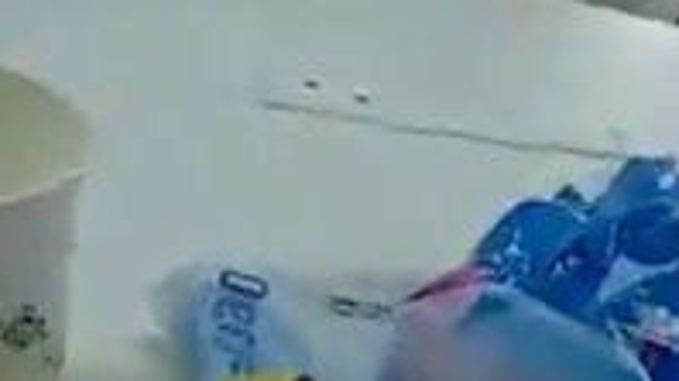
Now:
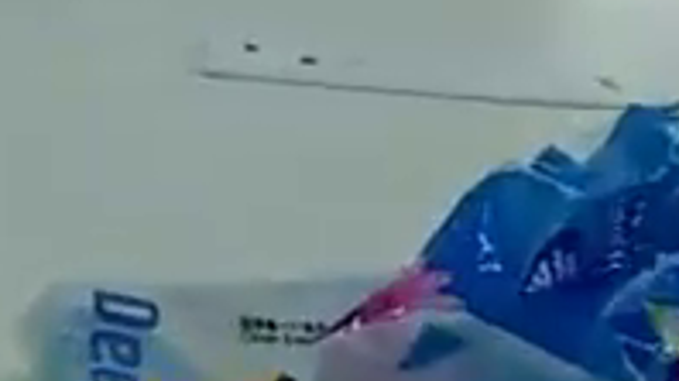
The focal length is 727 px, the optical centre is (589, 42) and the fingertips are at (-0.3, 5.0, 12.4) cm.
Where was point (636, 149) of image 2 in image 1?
[632, 190]
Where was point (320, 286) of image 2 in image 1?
[389, 276]
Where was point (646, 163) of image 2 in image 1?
[639, 200]
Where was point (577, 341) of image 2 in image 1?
[582, 319]
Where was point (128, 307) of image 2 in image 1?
[245, 281]
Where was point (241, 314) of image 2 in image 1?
[330, 293]
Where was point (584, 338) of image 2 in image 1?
[587, 317]
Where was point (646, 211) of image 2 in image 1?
[635, 232]
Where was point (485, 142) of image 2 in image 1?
[516, 178]
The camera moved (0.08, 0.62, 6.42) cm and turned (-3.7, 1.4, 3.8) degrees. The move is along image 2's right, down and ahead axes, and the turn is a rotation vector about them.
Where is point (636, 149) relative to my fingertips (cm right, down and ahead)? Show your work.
Match in image 1: (632, 190)
Lens distortion: too large to triangulate
Depth: about 19.4 cm
Right of the camera = (x - centre x) * depth / focal length = (636 - 589) * 19.4 / 727 = 1.3 cm
Down from the camera = (y - centre y) * depth / focal length = (149 - 42) * 19.4 / 727 = 2.9 cm
From the fingertips = (right, down, depth) - fingertips = (1.3, 2.9, 19.4) - (-0.3, 5.0, 12.4) = (1.6, -2.1, 7.0) cm
Would closing now pinch that exact spot? no
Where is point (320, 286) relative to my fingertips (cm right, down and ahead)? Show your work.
Match in image 1: (389, 276)
Lens distortion: too large to triangulate
Depth: about 18.3 cm
Right of the camera: about -7.4 cm
Down from the camera: about 6.7 cm
From the fingertips = (right, down, depth) - fingertips = (-7.4, 6.7, 18.3) - (-0.3, 5.0, 12.4) = (-7.1, 1.7, 5.9) cm
Would closing now pinch that exact spot? no
